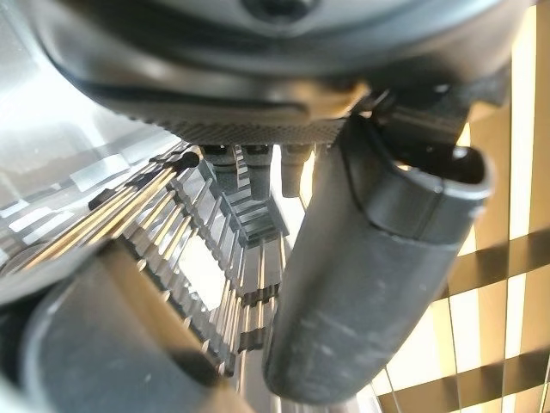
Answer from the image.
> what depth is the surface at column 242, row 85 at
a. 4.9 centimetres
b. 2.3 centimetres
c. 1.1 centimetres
a
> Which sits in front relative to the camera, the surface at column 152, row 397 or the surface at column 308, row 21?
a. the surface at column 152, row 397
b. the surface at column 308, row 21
b
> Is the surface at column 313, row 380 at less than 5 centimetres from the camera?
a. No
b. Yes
a
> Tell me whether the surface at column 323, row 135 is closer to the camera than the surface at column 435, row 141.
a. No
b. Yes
a
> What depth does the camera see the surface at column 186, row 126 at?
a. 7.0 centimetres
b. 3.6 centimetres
a
